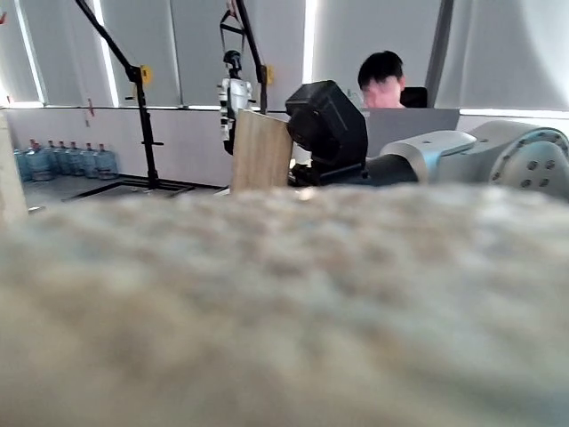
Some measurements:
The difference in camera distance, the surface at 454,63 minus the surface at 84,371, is 155 centimeters.
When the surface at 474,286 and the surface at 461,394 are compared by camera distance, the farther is the surface at 474,286.
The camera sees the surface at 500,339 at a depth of 5 centimeters.
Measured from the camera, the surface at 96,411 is 4 centimeters away.
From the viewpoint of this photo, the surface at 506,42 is 146 centimeters away.
